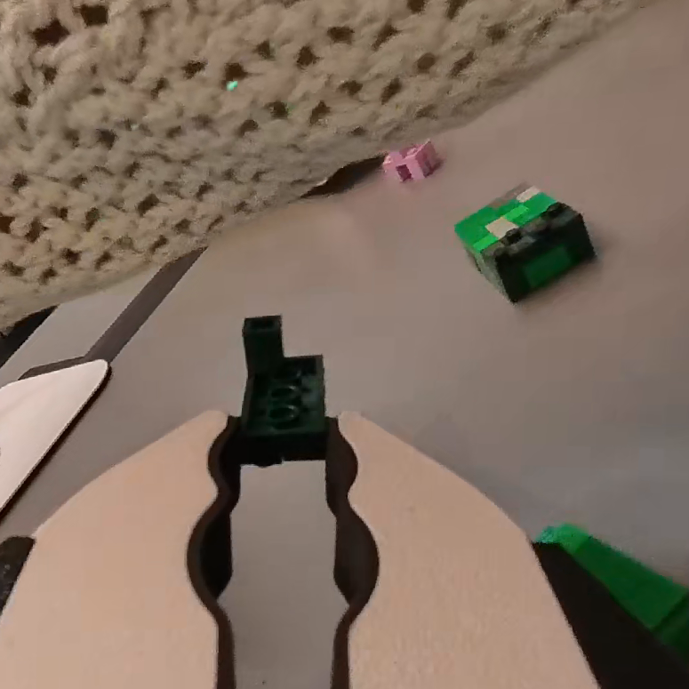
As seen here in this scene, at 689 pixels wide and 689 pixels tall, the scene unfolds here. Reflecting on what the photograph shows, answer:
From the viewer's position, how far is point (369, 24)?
0.124 m

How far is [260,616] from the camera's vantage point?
207 millimetres

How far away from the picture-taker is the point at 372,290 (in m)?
0.340

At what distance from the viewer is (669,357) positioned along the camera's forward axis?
8.35 inches

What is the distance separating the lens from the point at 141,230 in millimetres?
147

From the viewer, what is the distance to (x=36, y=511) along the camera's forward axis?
34.0 centimetres
